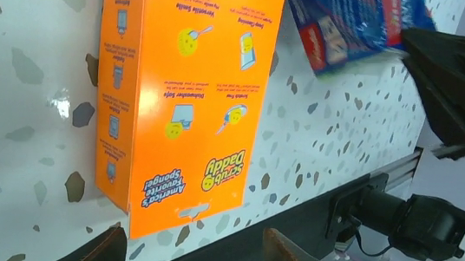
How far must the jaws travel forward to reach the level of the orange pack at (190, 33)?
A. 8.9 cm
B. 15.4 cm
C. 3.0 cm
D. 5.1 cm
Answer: A
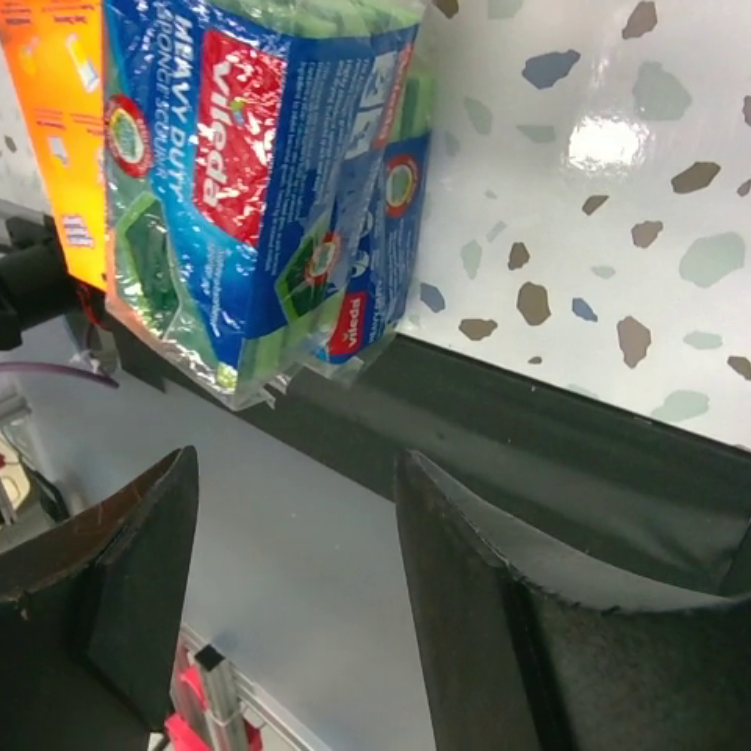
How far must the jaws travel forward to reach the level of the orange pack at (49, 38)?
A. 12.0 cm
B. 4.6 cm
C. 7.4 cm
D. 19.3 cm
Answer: D
